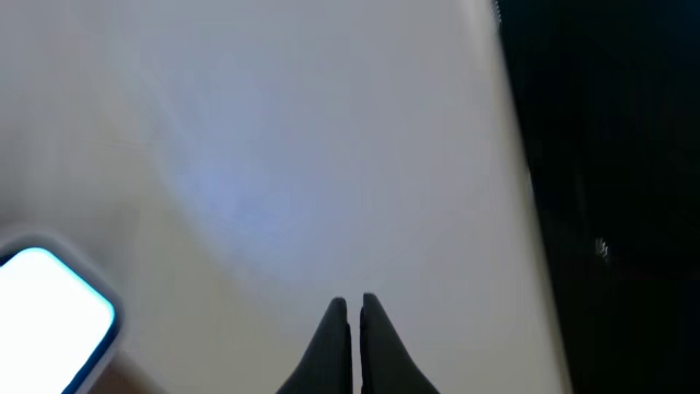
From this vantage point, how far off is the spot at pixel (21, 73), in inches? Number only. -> 7.9
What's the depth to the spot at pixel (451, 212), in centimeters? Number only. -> 26.6
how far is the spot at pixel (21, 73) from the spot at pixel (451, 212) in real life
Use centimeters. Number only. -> 28.5
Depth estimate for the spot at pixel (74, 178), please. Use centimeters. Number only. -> 22.8
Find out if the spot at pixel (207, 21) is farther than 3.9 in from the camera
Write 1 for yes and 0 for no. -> 1
